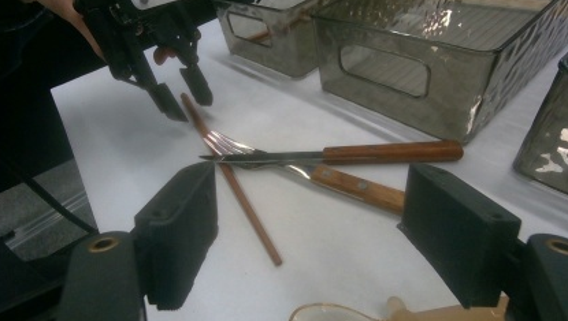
lens-to-pixel x=290, y=67 distance	33 cm
camera-to-pixel x=442, y=66 distance	19 cm
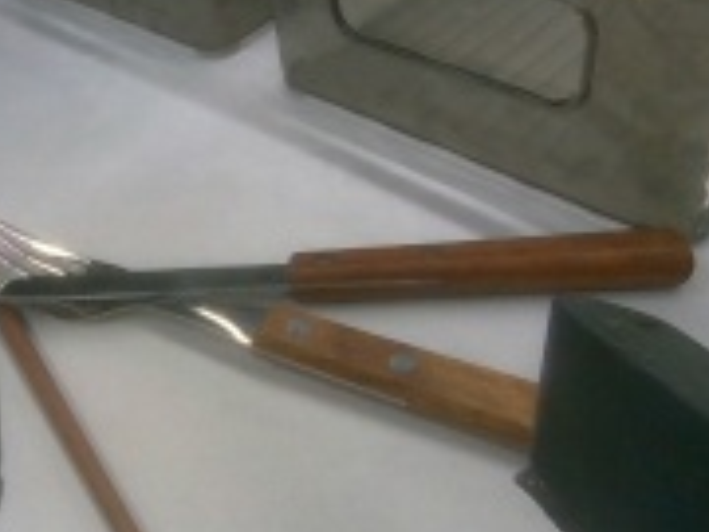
lens-to-wooden-handled knife at pixel x=380, y=273 distance	23 cm
camera-to-wooden-handled fork at pixel x=340, y=360 distance	21 cm
